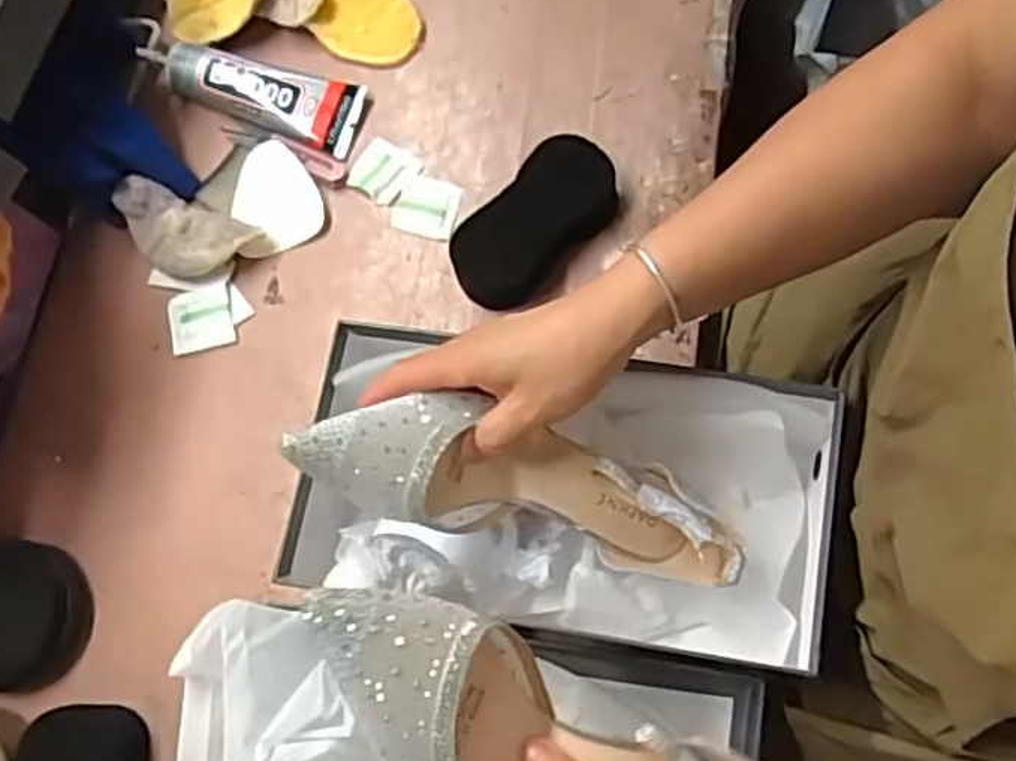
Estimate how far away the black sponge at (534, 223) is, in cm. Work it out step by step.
Edges: (607, 154), (467, 297)
Real size parallel to the image plane ≈ 14.0 cm
Size in the image = sqrt((607 - 467)^2 + (297 - 154)^2) = 200 px
Focal length ≈ 870 px
Distance from the camera = focal length * real size / size in the image = 870 * 14.0 / 200 = 60.9 cm
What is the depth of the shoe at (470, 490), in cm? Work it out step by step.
Edges: (283, 449), (739, 545)
Real size parallel to the image plane ≈ 24.8 cm
Size in the image = sqrt((739 - 283)^2 + (545 - 449)^2) = 466 px
Distance from the camera = focal length * real size / size in the image = 870 * 24.8 / 466 = 46.3 cm
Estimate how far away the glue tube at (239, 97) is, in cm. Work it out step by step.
Edges: (138, 52), (365, 108)
Real size parallel to the image plane ≈ 17.2 cm
Size in the image = sqrt((365 - 138)^2 + (108 - 52)^2) = 234 px
Distance from the camera = focal length * real size / size in the image = 870 * 17.2 / 234 = 63.9 cm
